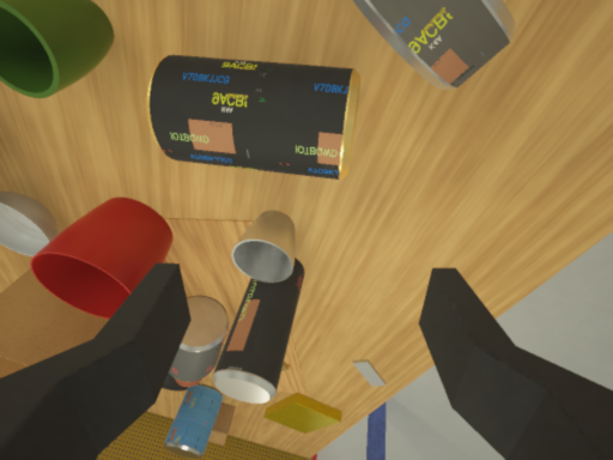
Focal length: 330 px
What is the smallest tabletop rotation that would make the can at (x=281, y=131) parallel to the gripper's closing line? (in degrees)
0 deg

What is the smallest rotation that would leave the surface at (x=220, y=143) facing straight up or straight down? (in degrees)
4 deg

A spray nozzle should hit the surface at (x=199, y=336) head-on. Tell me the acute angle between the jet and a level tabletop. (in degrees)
0 deg

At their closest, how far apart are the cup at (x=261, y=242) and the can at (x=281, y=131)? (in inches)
2.4 inches

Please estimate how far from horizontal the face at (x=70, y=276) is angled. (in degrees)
87 deg

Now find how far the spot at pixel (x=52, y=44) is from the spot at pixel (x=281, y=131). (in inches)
5.1 inches

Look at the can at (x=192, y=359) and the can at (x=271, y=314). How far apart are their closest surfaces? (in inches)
3.4 inches

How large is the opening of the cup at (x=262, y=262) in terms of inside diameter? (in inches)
2.0 inches

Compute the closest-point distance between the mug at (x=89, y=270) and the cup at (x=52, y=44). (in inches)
4.7 inches

